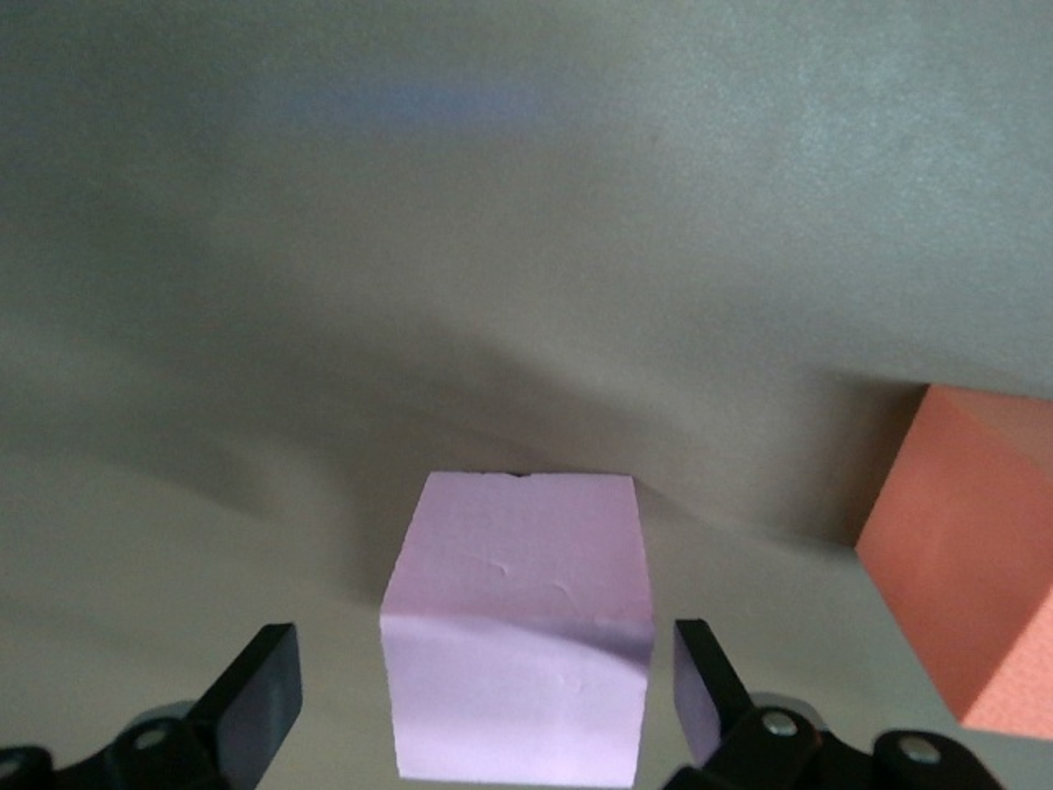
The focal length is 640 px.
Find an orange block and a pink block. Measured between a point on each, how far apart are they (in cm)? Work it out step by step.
Orange block: pixel (956, 543), depth ≈ 15.2 cm
Pink block: pixel (517, 624), depth ≈ 13.6 cm
Gap across the image ≈ 10.6 cm
Depth gap = 15.2 - 13.6 = 1.6 cm
Total distance = √(gap across the image² + depth gap²) = √(10.6² + 1.6²) = 10.7 cm
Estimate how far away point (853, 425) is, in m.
0.177
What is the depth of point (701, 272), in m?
0.160
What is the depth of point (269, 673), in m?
0.131
